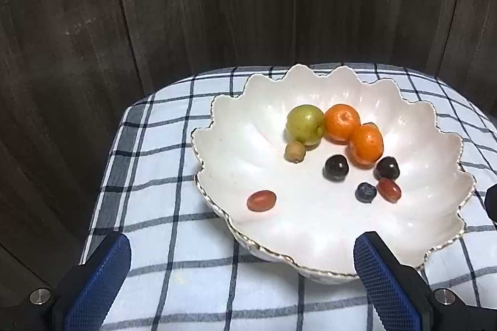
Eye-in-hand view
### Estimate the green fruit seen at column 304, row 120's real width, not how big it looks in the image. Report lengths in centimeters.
about 4.4 cm

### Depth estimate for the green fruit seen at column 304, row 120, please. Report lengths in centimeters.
about 33.3 cm

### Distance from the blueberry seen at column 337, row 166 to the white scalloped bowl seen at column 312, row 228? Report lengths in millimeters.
about 74 mm

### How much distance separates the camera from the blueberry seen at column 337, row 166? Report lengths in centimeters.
about 30.9 cm

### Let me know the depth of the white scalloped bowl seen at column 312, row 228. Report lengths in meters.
about 0.279 m

